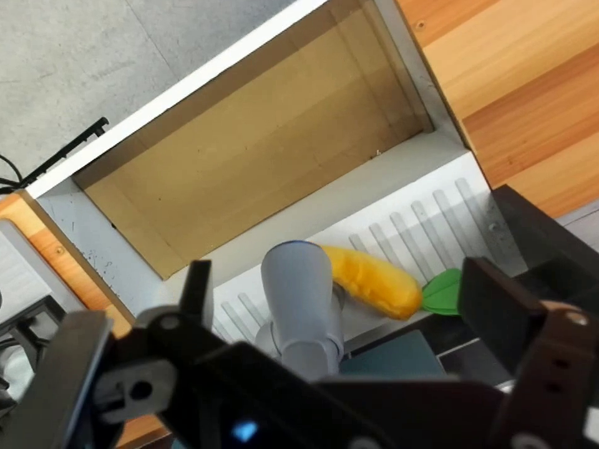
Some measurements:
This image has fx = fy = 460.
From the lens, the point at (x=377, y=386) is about ten centimetres away.
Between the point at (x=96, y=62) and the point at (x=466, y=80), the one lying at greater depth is the point at (x=96, y=62).
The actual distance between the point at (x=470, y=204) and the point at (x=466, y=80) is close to nine centimetres.
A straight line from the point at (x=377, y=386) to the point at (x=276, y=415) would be three centimetres long.
